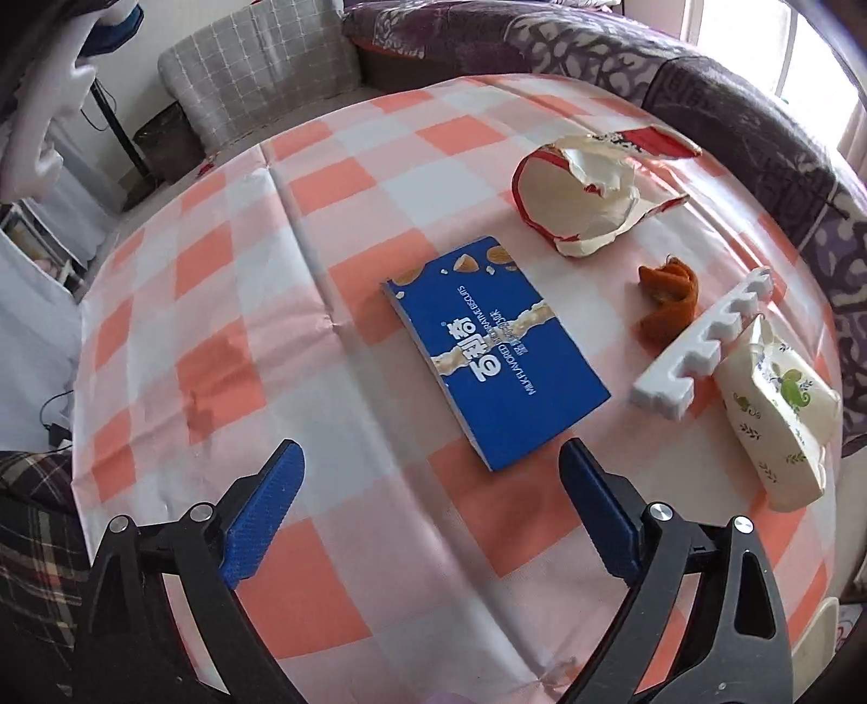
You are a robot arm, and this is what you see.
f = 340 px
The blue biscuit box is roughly 2.2 inches across.
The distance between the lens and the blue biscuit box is 5.0 inches.
